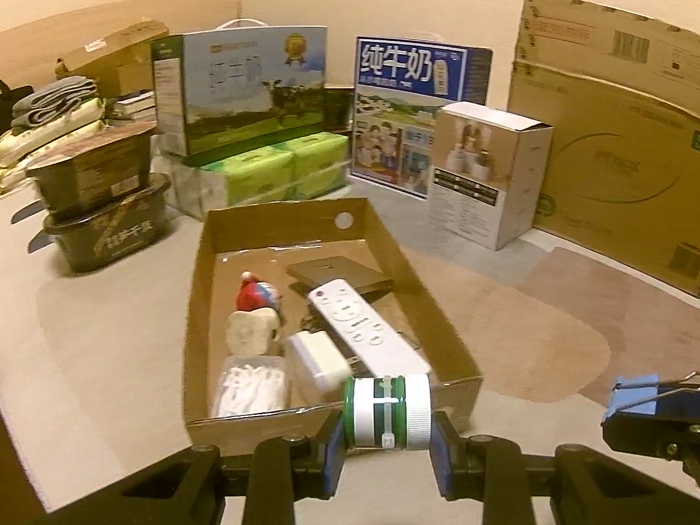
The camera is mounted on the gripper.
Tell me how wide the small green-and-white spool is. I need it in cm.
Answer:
2.9 centimeters.
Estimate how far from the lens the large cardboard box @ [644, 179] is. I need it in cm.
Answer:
50.8 centimeters.
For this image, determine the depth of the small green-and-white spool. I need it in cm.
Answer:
13.6 centimeters.
